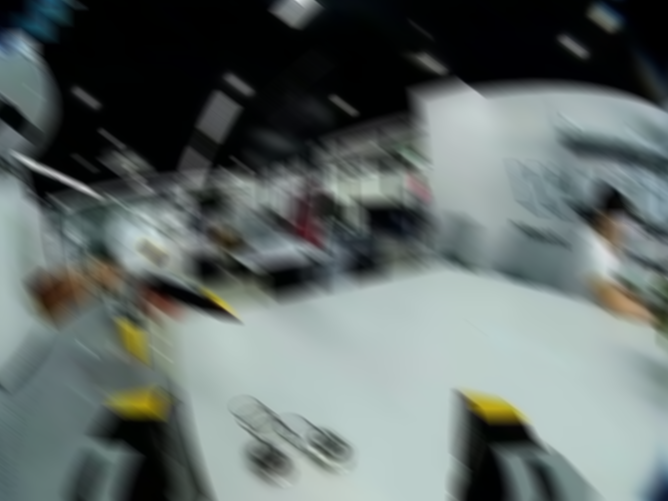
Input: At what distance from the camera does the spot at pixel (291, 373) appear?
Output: 35.9 centimetres or so.
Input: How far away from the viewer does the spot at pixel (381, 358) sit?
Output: Close to 40.1 centimetres.
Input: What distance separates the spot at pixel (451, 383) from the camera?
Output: It's 31.5 centimetres away.
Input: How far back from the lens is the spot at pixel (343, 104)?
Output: Maybe 299.8 centimetres.
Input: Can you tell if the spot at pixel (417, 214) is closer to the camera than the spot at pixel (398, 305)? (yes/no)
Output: no
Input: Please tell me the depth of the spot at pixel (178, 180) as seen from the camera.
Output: Looks like 457.5 centimetres.
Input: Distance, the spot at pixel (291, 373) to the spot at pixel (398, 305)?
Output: Around 38.6 centimetres.
